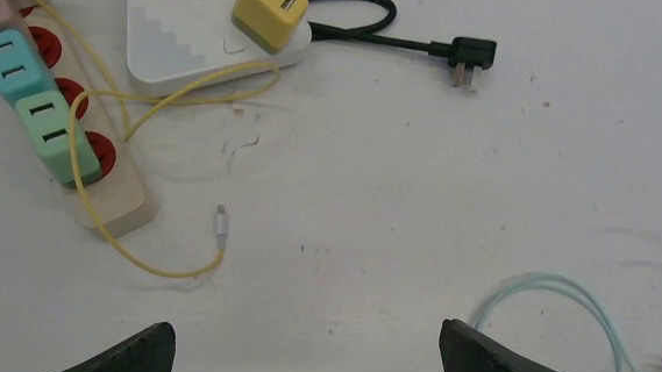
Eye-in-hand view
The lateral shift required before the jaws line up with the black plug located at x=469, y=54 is 11.7 cm right.
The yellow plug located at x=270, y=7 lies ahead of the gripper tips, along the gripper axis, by 22.1 cm.
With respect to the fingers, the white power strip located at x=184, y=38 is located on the left.
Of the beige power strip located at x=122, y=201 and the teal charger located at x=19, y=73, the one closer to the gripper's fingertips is the beige power strip.
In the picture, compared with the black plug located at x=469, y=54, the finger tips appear lower.
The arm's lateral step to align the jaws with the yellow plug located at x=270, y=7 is 2.9 cm left.
